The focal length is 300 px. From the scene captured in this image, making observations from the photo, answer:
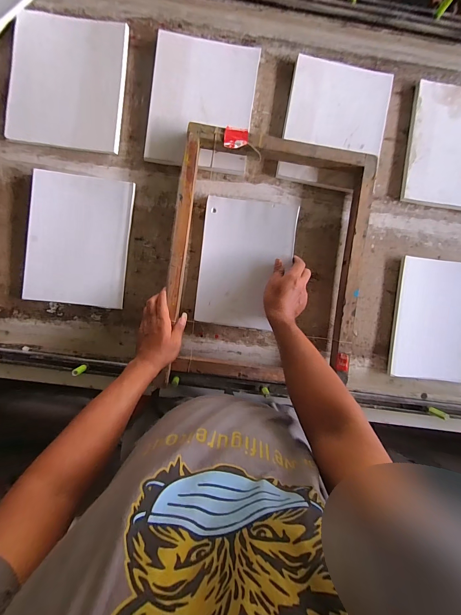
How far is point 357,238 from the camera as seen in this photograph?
0.618 metres

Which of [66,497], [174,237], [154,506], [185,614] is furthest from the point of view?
[174,237]

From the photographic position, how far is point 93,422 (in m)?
0.437

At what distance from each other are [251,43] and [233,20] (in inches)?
2.43

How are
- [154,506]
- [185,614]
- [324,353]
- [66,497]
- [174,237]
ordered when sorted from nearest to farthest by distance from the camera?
[185,614]
[154,506]
[66,497]
[174,237]
[324,353]

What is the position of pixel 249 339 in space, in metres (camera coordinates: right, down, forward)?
(0.043, 0.072, 0.662)

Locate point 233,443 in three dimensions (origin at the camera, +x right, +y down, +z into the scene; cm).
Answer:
(0.4, 17.9, 39.0)

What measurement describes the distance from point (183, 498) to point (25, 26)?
2.950 feet

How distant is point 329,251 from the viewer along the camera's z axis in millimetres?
667

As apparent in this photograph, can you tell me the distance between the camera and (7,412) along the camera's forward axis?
1144 millimetres

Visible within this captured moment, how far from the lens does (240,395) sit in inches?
24.20

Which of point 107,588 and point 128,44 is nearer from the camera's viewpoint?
point 107,588

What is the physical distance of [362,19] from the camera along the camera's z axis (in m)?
0.643

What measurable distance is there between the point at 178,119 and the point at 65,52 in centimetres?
25.6

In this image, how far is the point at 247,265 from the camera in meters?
0.646

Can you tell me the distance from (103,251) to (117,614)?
56.8cm

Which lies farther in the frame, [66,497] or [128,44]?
[128,44]

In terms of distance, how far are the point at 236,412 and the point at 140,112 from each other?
631mm

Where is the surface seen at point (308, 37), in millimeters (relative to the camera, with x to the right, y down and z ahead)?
(172, -593, 652)

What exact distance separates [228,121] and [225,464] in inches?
25.76

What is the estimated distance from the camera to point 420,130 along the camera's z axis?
25.68 inches

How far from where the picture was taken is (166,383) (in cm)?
58.8

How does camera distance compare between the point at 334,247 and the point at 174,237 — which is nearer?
the point at 174,237
